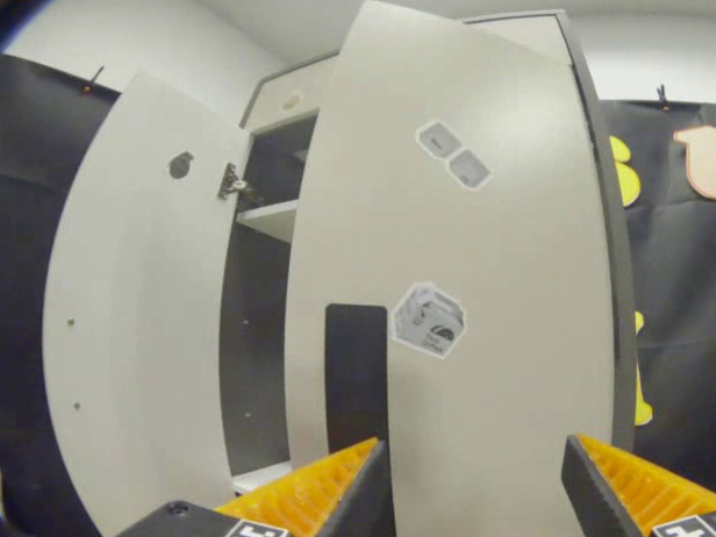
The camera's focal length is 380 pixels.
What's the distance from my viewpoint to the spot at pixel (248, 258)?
roughly 55.9 cm
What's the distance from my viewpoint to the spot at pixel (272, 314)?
roughly 60.7 cm
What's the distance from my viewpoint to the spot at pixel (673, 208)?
roughly 60.2 cm
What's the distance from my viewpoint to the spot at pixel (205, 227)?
roughly 47.9 cm
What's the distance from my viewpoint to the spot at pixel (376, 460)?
roughly 13.4 cm
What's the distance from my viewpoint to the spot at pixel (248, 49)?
roughly 166.2 cm
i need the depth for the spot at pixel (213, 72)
roughly 156.0 cm
